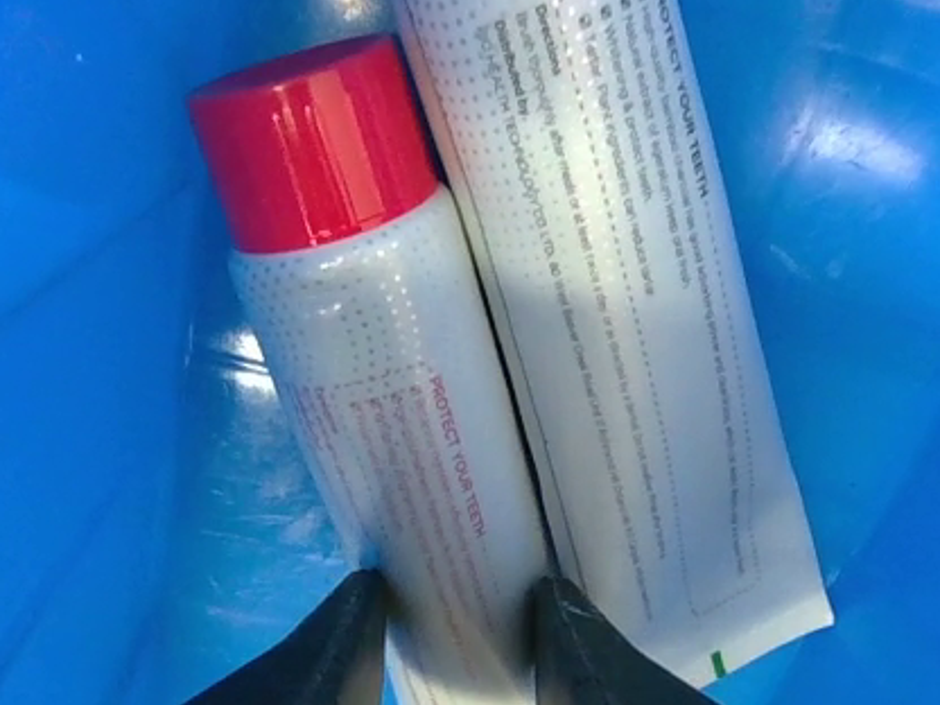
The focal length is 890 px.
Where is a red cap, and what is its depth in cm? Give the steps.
Position in the image: (310, 136)
Edges: (214, 180), (416, 113)
Span in the image = √((416 − 214)² + (180 − 113)²) = 213 px
True span ≈ 2.6 cm
Distance = focal length × true span ÷ span in the image = 890 × 2.6 ÷ 213 = 10.9 cm
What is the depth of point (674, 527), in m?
0.14
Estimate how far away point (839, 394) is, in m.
0.15
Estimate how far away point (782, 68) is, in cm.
12.5
